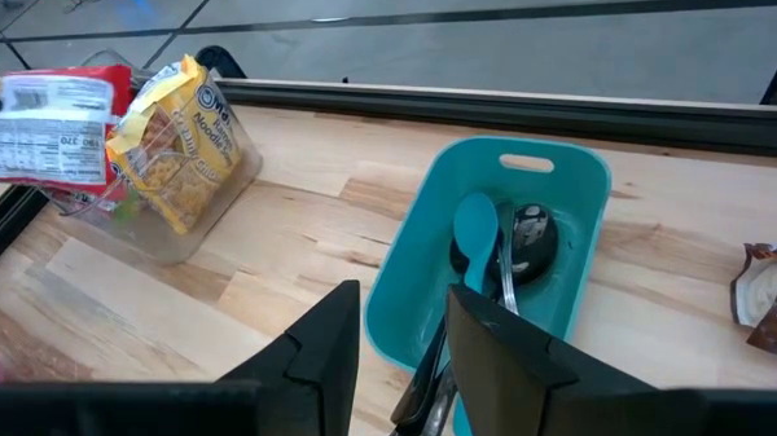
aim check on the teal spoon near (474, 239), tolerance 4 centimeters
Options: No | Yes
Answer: No
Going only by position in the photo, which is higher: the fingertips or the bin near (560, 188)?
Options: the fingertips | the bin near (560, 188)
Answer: the bin near (560, 188)
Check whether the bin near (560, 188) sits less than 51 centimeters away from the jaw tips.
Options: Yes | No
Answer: Yes
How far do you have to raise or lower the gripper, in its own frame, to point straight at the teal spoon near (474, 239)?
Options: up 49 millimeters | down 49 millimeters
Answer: down 49 millimeters
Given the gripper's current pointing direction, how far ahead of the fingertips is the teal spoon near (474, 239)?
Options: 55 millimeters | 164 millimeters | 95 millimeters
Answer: 164 millimeters
